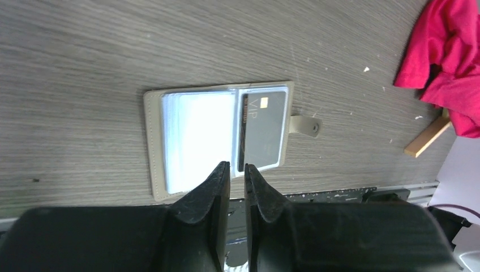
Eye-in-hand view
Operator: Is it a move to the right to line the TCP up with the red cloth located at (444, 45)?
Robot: yep
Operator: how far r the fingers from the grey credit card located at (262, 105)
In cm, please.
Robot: Estimated at 11.7 cm.
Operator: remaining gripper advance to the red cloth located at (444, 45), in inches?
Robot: Estimated 10.1 in.
